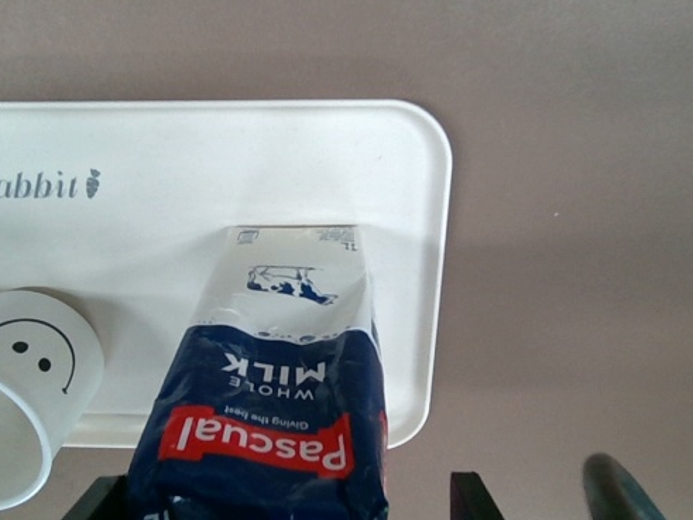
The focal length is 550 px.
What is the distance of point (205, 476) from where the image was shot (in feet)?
0.443

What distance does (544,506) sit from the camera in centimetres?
39.0

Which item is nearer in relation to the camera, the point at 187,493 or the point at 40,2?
the point at 187,493

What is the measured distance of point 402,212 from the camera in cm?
30.3

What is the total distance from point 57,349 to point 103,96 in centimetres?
13.6

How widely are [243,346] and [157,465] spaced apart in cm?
5.7

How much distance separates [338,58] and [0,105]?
172 mm

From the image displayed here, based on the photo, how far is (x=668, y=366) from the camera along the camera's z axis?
0.347 m

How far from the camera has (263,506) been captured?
0.131 metres

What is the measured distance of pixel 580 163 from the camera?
29.8 cm

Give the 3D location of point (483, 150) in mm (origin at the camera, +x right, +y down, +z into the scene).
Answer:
(72, -58, 294)

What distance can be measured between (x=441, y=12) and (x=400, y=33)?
0.070 feet

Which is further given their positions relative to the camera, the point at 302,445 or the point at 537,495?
the point at 537,495

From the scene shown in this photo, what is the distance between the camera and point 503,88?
283mm

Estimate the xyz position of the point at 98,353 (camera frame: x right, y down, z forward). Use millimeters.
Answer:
(-149, 56, 319)

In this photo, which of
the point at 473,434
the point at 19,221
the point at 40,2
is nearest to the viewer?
the point at 40,2

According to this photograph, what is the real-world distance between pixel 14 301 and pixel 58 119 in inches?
4.12

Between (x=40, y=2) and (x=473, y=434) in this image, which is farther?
(x=473, y=434)

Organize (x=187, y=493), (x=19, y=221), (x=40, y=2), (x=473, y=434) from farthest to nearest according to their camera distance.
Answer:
(x=473, y=434) → (x=19, y=221) → (x=40, y=2) → (x=187, y=493)

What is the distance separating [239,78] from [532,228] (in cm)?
17.8

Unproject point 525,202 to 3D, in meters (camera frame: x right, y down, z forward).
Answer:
(0.098, -0.031, 0.306)

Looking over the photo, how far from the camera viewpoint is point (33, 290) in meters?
0.316

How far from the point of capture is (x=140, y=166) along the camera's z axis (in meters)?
0.291
